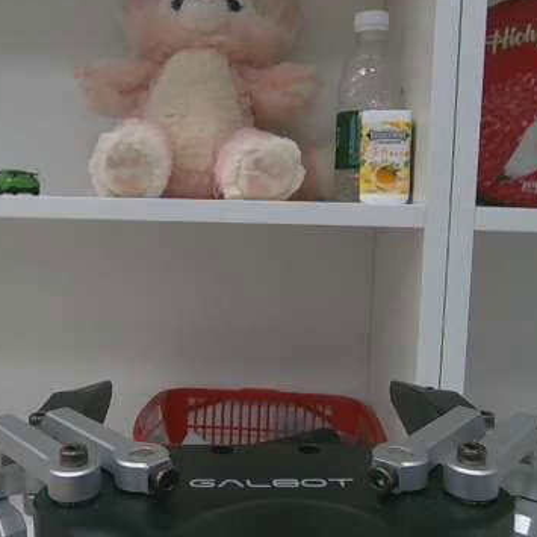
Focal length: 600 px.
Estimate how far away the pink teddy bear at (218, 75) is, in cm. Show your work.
Physical size ≈ 24.1 cm
Opposite edges: (79, 73), (316, 78)
Size in pixels = sqrt((316 - 79)^2 + (78 - 73)^2) = 237 px
Distance from the camera = focal length * physical size / size in pixels = 600 * 24.1 / 237 = 61.0 cm
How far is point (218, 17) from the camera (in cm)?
59.0
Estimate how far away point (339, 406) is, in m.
0.708
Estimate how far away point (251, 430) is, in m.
0.720
